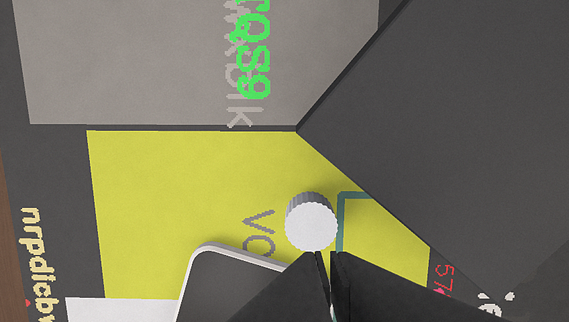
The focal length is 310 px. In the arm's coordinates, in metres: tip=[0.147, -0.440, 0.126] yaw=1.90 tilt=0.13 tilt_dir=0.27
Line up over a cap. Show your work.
Cap: pixel (310, 222)
Where the gripper would land: (319, 240)
Error right in the image ≈ -0.004 m
Error up in the image ≈ 0.009 m
Image right, in the arm's axes = (cos(yaw), sin(yaw)) = (cos(1.90), sin(1.90)) = (-0.323, 0.946)
Image up, in the arm's axes = (-sin(yaw), cos(yaw)) = (-0.946, -0.323)
Move = error right · image right + error up · image up = -0.004 · (-0.323, 0.946) + 0.009 · (-0.946, -0.323) = (-0.007, -0.007) m
New position = tip + move = (0.147, -0.440) + (-0.007, -0.007) = (0.140, -0.447) m
Distance to move = √((-0.007)² + (-0.007)²) = 0.010 m
Lined up before the move (within 0.02 m)? 0.010 < 0.02, so yes
